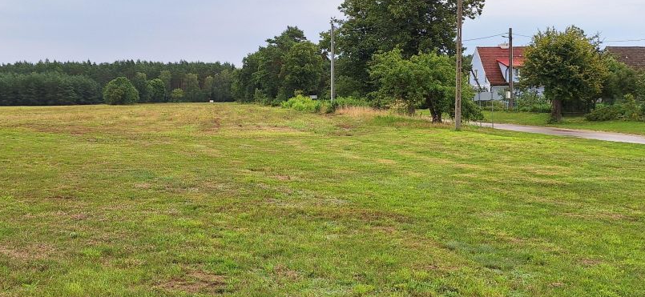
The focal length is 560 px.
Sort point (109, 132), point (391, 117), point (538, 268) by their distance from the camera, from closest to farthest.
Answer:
1. point (538, 268)
2. point (109, 132)
3. point (391, 117)

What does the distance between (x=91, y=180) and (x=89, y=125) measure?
2327 cm

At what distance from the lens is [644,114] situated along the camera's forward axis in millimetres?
35709

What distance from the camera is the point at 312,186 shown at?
1039 centimetres

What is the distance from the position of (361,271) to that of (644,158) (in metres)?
13.3

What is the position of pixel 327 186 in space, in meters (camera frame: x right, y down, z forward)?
(0.07, 0.70, 10.41)

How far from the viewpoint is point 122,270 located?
502cm

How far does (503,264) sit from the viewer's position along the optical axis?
5746mm

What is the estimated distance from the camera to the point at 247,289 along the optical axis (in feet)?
15.4

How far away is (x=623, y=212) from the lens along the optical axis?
8544mm

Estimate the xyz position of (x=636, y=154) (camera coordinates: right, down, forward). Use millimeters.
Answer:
(8665, 152, 16980)

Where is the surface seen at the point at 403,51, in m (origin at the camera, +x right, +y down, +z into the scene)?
(5.93, -7.26, 43.21)

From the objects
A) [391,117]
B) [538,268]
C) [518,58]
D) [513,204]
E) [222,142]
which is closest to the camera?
[538,268]

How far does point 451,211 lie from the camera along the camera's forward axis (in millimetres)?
8319

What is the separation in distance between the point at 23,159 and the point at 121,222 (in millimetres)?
8414

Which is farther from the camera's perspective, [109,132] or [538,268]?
[109,132]

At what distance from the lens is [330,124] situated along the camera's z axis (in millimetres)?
31668

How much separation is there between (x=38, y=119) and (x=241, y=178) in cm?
3318

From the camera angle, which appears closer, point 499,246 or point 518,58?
point 499,246

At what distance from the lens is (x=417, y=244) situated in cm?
639

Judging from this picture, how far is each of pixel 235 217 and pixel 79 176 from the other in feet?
16.6

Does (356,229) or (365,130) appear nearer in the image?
(356,229)

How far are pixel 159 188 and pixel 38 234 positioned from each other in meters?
3.57
